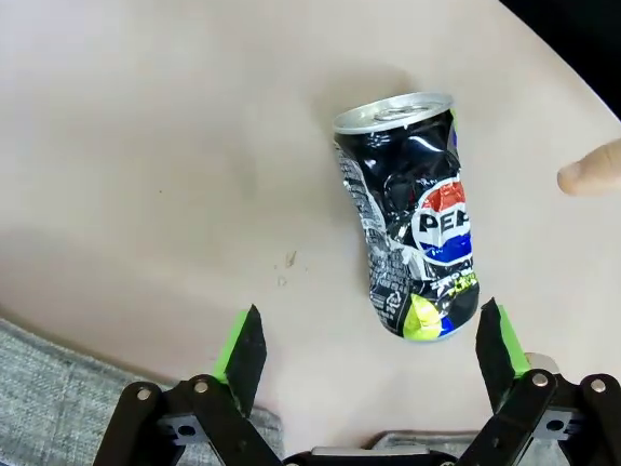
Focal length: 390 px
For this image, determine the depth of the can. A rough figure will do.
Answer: That's 16 centimetres.
